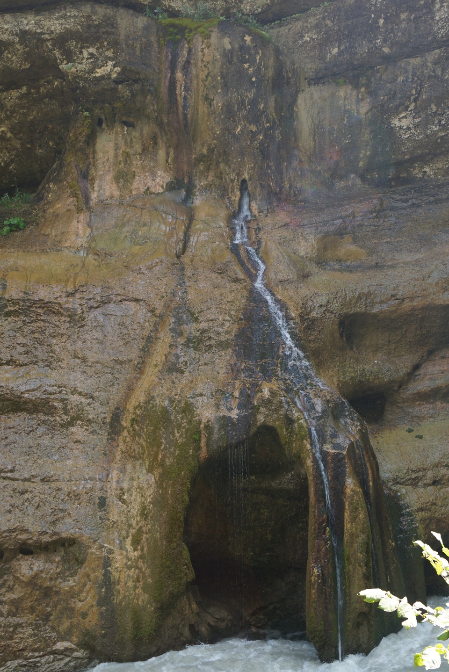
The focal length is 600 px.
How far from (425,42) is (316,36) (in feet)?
6.87

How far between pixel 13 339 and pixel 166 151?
15.1ft

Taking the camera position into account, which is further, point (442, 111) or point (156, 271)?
point (442, 111)

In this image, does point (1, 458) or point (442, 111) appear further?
point (442, 111)

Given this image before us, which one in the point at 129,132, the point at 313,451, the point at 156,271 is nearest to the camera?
the point at 313,451

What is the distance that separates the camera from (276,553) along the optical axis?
832 centimetres

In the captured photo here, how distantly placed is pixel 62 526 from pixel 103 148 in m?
6.51

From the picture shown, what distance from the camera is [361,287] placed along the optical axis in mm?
9234

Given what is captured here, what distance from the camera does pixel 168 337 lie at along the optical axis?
8.21m

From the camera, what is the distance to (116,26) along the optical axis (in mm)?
10297

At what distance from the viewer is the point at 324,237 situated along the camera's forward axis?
33.2 ft

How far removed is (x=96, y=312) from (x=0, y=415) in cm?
189

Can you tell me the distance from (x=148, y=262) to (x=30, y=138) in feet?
14.1

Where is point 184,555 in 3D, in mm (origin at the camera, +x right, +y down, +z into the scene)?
(-465, 2582, 7066)

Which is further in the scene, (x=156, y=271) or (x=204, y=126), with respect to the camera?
(x=204, y=126)

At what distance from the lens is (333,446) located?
7184 millimetres

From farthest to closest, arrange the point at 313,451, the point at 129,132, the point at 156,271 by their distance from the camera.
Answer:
the point at 129,132, the point at 156,271, the point at 313,451

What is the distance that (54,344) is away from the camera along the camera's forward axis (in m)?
8.19

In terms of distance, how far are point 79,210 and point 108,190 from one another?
65 centimetres

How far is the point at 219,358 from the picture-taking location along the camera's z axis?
314 inches

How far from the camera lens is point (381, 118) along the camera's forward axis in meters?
11.5

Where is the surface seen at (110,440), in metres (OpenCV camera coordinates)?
(-1.45, 1.33, 7.64)

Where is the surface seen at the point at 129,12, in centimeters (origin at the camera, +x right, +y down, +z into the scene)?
(-166, -565, 1049)
